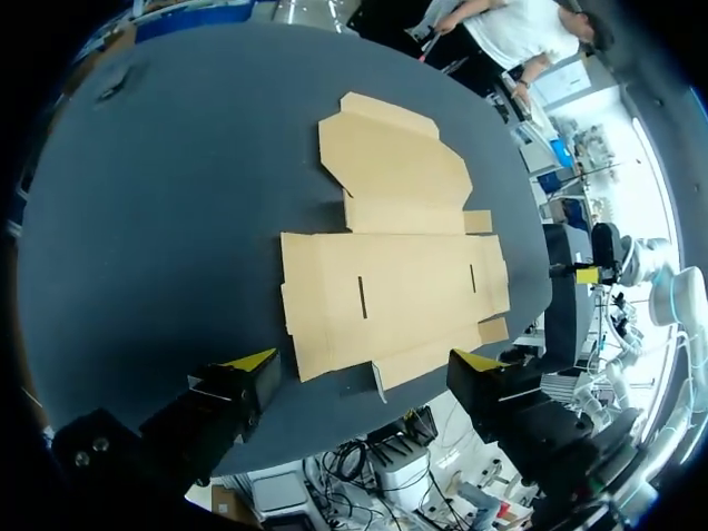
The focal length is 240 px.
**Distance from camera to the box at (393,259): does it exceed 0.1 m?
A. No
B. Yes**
B. Yes

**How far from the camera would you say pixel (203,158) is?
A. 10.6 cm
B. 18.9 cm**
B. 18.9 cm

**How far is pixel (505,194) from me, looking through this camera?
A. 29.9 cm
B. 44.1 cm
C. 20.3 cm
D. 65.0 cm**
B. 44.1 cm

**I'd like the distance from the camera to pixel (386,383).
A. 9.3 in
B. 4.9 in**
A. 9.3 in

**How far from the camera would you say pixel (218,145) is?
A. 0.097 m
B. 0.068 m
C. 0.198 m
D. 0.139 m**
C. 0.198 m

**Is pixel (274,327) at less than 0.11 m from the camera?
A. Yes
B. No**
B. No

